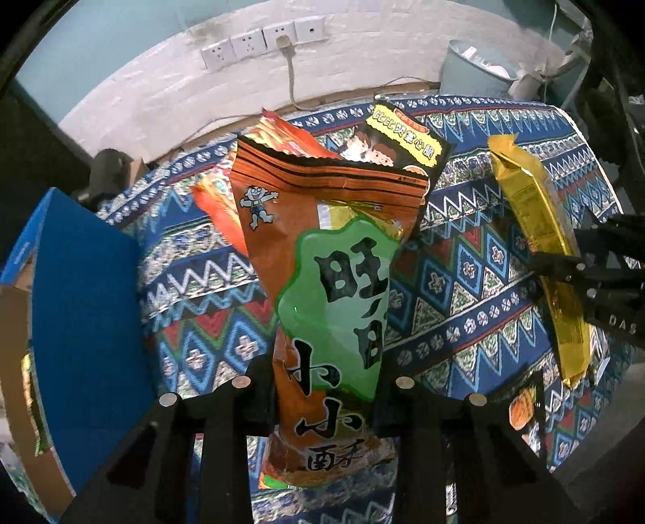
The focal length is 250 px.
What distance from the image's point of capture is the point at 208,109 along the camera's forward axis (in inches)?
23.62

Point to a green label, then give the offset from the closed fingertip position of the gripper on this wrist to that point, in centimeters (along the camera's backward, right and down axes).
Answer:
(323, 290), offset (5.1, 0.1, -2.9)

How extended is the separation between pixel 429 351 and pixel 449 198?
135 millimetres

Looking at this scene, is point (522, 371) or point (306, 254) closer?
point (306, 254)

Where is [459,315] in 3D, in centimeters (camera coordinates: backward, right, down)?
(-16.9, 10.8, 3.4)

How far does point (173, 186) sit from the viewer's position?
0.644 ft

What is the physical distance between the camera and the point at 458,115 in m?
0.21

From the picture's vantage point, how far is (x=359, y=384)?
3.01 inches

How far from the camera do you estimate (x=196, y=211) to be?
18.5cm

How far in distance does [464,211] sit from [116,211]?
0.37 m

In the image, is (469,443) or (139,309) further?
(139,309)

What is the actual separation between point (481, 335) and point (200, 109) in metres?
0.86

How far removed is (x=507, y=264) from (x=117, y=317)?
0.32 m

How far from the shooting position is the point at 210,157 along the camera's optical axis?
0.20 m

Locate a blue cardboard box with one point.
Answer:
[85, 315]

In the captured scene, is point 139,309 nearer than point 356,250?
No

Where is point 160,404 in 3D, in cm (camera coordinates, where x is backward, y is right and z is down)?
(-6.1, -5.4, 4.4)

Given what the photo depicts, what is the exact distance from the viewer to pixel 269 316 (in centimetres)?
16.3

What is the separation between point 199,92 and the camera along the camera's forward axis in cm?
52.9
